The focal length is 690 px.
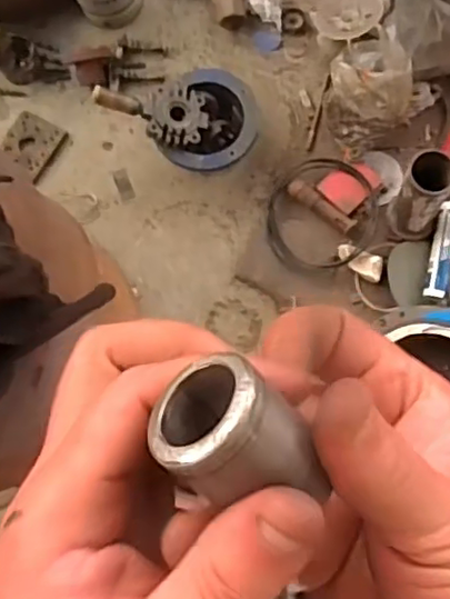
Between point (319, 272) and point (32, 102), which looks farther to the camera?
point (32, 102)

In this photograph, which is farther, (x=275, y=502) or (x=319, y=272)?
(x=319, y=272)

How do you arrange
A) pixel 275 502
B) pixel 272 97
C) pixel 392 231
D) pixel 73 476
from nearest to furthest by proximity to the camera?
pixel 275 502 → pixel 73 476 → pixel 392 231 → pixel 272 97

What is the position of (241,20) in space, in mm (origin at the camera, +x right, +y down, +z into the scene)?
(43, -715, 1712)

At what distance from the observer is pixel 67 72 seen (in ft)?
5.808

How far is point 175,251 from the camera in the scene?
1641 millimetres

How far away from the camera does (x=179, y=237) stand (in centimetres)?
164.6

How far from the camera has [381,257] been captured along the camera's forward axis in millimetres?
1513

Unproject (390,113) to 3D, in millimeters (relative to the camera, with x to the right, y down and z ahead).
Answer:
(382, -427, 1550)

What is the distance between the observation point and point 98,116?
167.8 cm

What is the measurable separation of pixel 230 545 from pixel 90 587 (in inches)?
1.72

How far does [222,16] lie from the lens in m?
1.695

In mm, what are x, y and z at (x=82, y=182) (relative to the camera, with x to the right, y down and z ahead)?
(-345, -284, 1659)

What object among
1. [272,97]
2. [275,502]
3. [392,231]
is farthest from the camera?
[272,97]

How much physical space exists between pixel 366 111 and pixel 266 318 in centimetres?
52.6

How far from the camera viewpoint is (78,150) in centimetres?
167.4

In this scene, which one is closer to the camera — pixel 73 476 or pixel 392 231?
pixel 73 476

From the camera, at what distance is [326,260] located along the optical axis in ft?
5.103

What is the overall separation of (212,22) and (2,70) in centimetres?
54.2

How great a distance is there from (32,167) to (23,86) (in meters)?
0.221

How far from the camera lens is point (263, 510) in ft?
0.574

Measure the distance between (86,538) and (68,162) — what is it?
156.3 cm

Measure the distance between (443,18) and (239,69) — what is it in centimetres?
52.5
